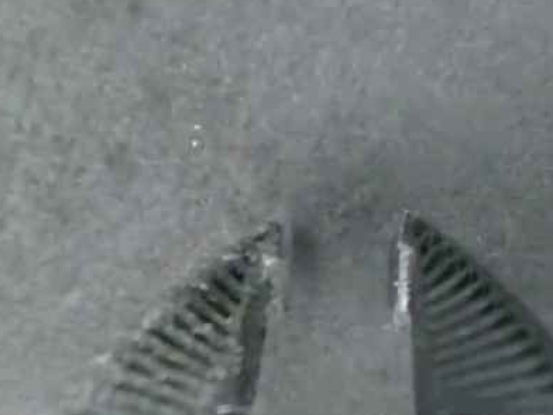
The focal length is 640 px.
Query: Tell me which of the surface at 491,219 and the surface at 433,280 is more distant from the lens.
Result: the surface at 491,219
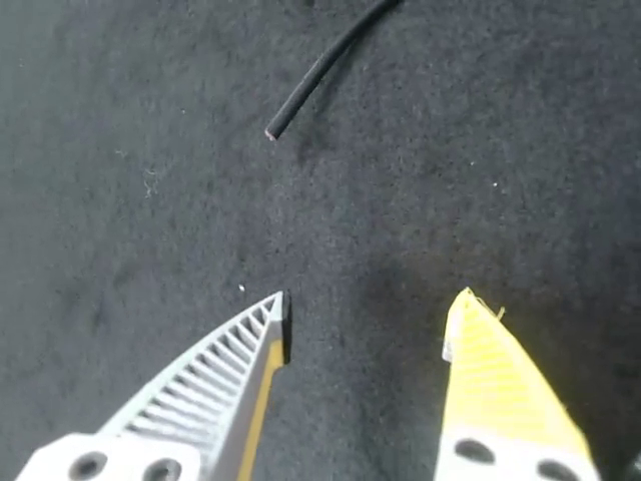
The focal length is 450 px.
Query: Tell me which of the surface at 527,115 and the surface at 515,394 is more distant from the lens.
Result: the surface at 527,115
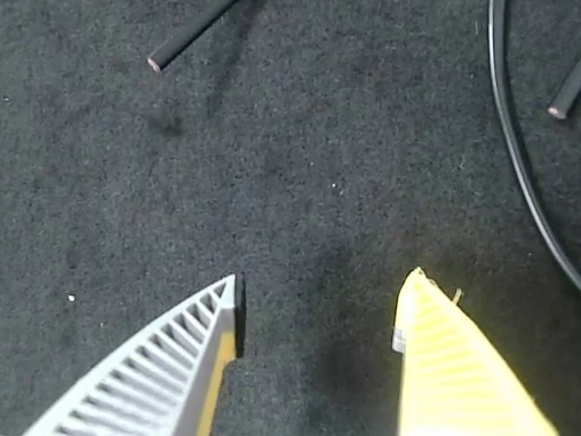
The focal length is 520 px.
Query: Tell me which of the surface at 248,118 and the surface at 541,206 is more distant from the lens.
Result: the surface at 248,118
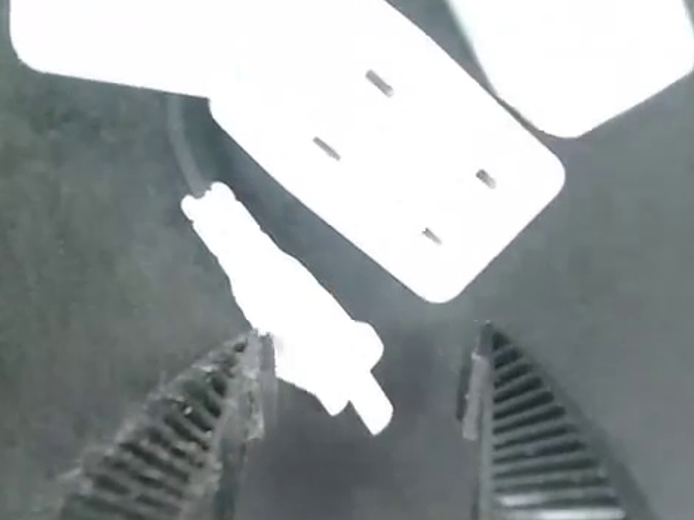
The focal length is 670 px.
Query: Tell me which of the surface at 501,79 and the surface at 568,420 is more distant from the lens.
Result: the surface at 501,79
